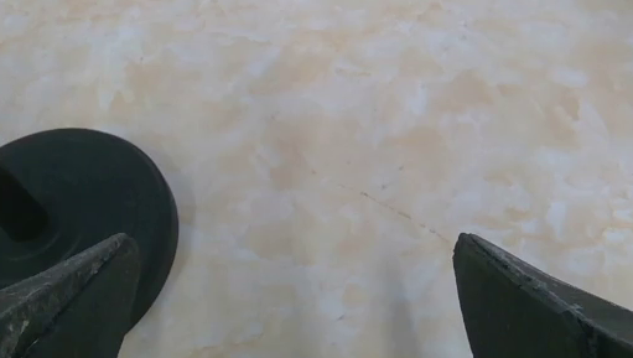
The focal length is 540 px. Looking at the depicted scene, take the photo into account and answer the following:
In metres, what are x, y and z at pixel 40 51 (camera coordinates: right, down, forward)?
(-0.157, -0.073, 0.301)

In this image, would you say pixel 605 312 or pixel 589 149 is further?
pixel 589 149

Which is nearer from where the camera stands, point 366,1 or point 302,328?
point 302,328

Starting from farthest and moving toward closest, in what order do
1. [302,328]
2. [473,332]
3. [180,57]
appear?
[180,57], [302,328], [473,332]

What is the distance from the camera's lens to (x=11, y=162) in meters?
0.237

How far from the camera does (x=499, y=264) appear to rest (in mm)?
120

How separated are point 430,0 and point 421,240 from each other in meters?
0.150

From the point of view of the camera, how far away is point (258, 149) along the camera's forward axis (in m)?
0.254

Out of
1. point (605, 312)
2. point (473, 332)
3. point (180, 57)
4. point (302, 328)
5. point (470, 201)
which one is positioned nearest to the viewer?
point (605, 312)

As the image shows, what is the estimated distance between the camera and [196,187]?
0.245 metres

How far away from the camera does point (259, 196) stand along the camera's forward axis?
24.0 centimetres

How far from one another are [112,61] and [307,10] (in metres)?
0.112

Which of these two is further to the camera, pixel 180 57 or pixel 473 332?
pixel 180 57

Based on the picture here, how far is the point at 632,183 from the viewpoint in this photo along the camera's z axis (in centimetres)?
23.1

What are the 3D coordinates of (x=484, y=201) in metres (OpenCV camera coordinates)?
(0.073, 0.010, 0.231)

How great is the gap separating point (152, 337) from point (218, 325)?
2.6 cm

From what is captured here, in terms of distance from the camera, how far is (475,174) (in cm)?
23.9

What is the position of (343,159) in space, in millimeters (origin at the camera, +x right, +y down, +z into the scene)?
(13, -9, 248)

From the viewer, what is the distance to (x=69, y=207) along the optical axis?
221 mm

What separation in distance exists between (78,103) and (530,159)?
0.226 m

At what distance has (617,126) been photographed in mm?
247

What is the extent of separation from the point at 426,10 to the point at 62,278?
24.8 cm

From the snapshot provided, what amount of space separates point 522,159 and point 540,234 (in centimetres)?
3.8
